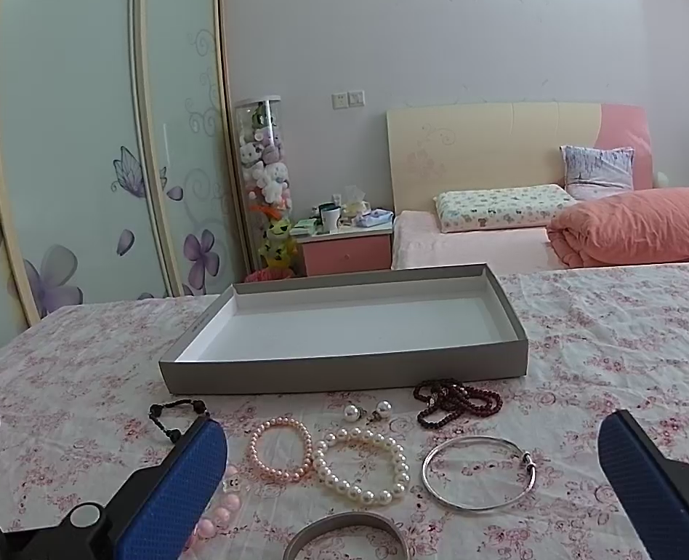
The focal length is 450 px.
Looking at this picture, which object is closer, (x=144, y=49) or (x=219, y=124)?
(x=144, y=49)

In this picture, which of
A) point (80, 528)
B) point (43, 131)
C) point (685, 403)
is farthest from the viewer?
point (43, 131)

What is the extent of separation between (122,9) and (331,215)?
142.4 cm

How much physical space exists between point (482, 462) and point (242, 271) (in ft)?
7.809

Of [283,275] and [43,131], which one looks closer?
[43,131]

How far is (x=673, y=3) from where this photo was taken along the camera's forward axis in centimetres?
176.8

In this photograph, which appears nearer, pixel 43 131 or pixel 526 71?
pixel 43 131

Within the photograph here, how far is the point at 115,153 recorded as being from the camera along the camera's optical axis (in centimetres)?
144.4

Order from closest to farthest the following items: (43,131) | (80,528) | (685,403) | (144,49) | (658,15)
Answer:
(80,528)
(685,403)
(43,131)
(144,49)
(658,15)

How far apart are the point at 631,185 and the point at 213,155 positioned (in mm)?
2232

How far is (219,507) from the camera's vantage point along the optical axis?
25.4cm

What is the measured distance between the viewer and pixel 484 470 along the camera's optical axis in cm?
25.3

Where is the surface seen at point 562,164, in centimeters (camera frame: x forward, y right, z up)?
(214.8, 115.0, 63.6)

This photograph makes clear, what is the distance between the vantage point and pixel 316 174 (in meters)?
2.445

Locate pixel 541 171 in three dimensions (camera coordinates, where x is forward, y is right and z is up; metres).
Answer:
(2.179, 1.037, 0.590)

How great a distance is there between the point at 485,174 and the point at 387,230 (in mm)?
626

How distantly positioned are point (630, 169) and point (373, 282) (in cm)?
218.0

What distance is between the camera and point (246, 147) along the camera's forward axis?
2.233 m

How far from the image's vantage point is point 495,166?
2215 millimetres

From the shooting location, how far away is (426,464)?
268mm

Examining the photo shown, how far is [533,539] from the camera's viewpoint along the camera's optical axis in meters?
0.194

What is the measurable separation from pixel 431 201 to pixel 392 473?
7.070 feet

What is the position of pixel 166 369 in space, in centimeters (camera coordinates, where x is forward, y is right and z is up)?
(38.4, -16.6, -8.0)
